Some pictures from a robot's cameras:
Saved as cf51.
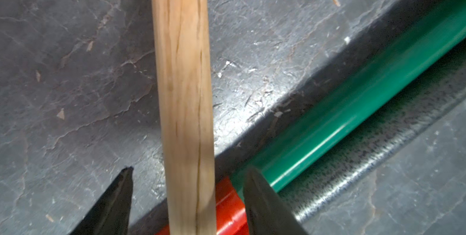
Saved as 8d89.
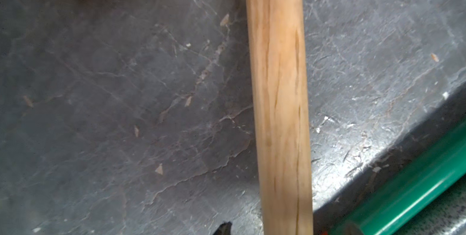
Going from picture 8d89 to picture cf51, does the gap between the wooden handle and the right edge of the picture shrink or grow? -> Grow
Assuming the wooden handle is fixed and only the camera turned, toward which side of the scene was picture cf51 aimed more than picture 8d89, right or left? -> Right
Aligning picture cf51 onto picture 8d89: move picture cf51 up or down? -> Down
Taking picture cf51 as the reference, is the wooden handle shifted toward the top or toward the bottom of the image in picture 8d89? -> Toward the bottom
